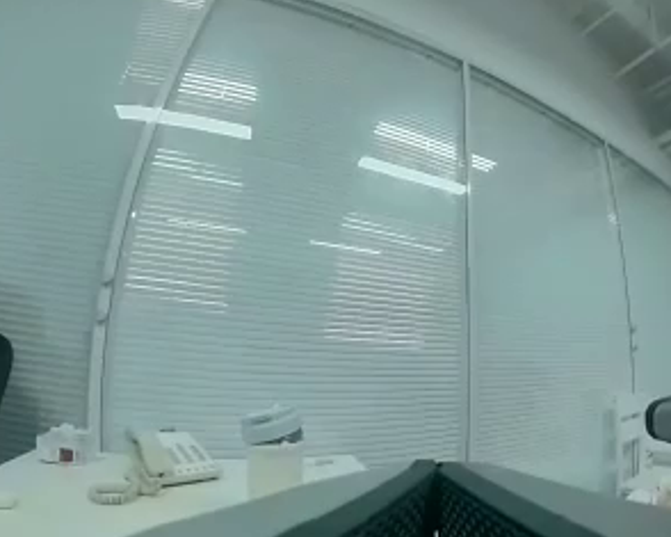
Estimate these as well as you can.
> Which one is less deep in the scene, the surface at [658, 110] or the surface at [380, 90]?
the surface at [380, 90]
> Need depth of the surface at [348, 177] from the camera.
approx. 115.5 centimetres
> What's the camera's distance to the surface at [484, 309]?
approx. 116.0 centimetres
> Camera-to-surface at [252, 33] range?
approx. 119.9 centimetres
> From this vantage point, how far off is the surface at [386, 291]?
approx. 109.2 centimetres
> From the surface at [484, 309], how far is the surface at [663, 471]?
approx. 125.2 centimetres
> What's the camera depth reading for the surface at [663, 471]?
approx. 96.3 centimetres
